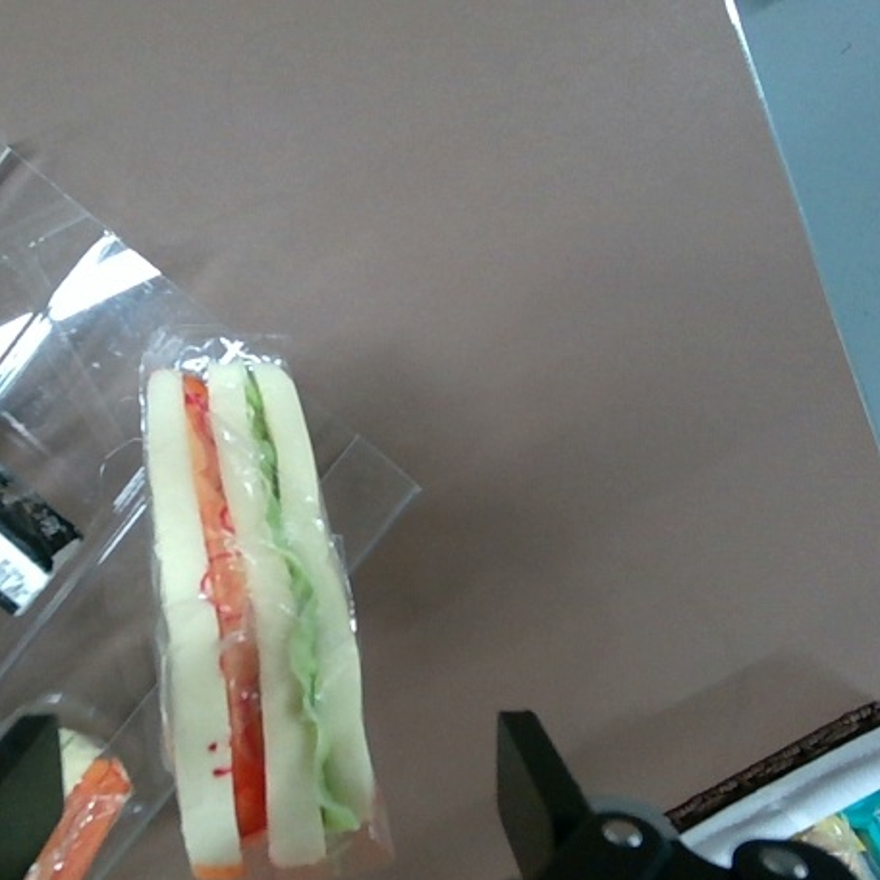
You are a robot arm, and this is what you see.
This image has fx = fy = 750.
Input: Camera distance of the sandwich at (261, 693)?
Output: about 18.4 cm
Input: Can you estimate how wide the sandwich at (261, 693) actually is?
Output: about 5.0 cm
